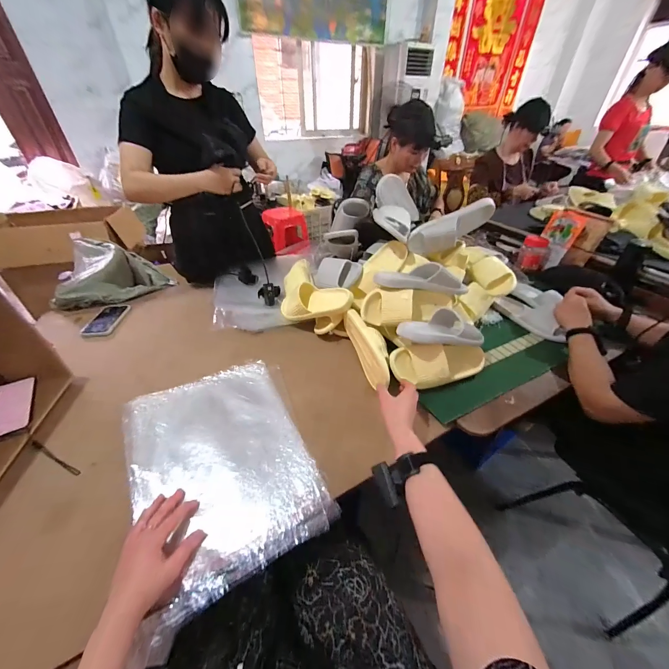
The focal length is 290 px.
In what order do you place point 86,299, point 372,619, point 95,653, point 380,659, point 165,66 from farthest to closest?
point 86,299
point 165,66
point 372,619
point 380,659
point 95,653

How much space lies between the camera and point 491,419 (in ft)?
2.163

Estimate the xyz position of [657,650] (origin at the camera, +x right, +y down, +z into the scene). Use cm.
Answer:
(97.4, 95.2, 86.6)

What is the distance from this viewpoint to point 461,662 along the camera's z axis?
0.938 ft

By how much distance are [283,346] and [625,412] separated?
2.768ft

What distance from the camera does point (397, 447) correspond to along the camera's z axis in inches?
19.69

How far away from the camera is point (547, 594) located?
40.91 inches

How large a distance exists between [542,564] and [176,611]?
1300 millimetres

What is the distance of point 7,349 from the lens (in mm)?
639

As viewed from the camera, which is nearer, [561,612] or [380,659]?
[380,659]

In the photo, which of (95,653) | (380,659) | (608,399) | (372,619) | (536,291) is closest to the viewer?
(95,653)

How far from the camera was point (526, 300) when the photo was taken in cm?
107.9

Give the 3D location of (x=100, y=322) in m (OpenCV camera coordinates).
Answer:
(-0.744, -0.037, 0.913)

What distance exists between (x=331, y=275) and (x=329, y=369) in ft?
0.965

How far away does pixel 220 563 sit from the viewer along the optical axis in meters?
0.433

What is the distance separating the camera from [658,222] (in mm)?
1317

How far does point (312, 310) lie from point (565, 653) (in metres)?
1.405

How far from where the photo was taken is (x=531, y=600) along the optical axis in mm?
1052

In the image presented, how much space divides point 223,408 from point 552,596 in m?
1.340

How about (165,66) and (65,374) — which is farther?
(165,66)

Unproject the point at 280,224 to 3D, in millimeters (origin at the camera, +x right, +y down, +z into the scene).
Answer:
(-503, -1019, 2658)

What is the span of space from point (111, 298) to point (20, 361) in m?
0.389

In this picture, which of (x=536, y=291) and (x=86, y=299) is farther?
(x=536, y=291)
